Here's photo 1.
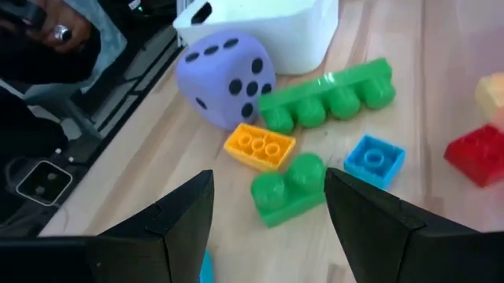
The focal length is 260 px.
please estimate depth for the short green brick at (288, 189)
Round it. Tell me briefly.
It's roughly 19cm from the lens.
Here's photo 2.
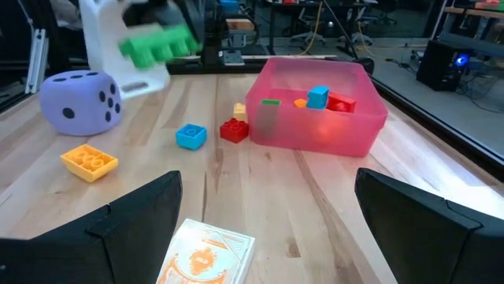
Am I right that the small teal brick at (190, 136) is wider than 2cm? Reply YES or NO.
YES.
